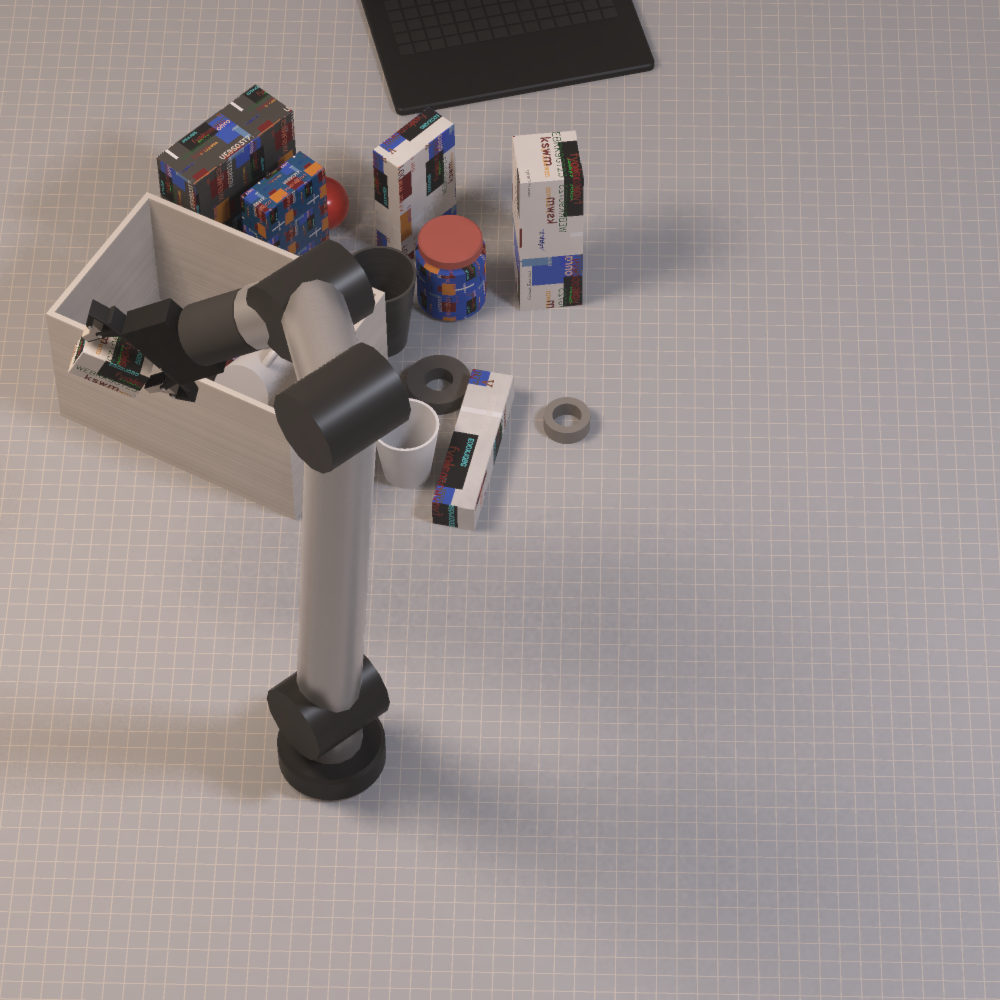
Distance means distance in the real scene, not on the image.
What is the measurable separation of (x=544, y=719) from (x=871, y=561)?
1.323 ft

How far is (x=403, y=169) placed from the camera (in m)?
4.509

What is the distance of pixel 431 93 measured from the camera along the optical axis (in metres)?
4.779

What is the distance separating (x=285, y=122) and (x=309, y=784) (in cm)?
77.5

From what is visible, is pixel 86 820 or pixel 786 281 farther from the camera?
pixel 786 281

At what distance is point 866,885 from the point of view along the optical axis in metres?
4.113

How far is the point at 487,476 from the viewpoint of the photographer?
14.494 ft

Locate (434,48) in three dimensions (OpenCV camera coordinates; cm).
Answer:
(-7.7, -53.0, 482.2)

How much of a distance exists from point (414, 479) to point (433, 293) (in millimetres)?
242

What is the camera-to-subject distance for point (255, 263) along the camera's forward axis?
445.2 centimetres

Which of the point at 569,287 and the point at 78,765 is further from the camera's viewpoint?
the point at 569,287

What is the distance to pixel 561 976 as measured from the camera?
4050 mm

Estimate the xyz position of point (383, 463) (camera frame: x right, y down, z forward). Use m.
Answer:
(-0.125, -0.039, 4.410)

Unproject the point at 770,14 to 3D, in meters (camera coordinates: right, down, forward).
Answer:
(0.320, -0.575, 4.871)

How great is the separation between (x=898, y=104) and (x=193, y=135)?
33.75 inches

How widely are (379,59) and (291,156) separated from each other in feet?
1.087

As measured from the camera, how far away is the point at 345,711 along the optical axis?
161.36 inches

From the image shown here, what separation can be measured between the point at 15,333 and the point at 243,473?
0.357 metres

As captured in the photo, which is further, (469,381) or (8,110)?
(8,110)

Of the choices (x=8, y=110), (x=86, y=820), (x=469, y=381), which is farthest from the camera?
(x=8, y=110)

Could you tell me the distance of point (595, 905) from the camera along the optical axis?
4101mm

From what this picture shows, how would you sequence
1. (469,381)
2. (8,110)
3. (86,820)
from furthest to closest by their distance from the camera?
(8,110)
(469,381)
(86,820)

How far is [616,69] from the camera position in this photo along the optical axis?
15.749ft
